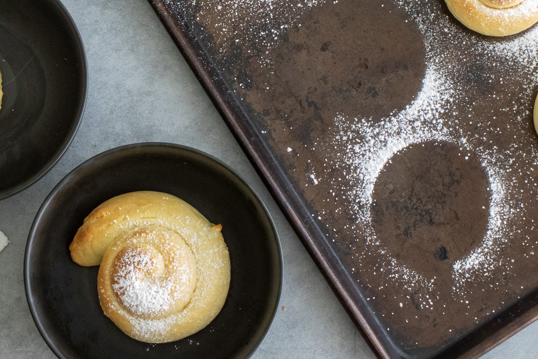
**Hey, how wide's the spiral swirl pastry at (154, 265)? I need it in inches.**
4.3 in

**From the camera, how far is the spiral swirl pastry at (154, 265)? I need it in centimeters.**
53.3 cm

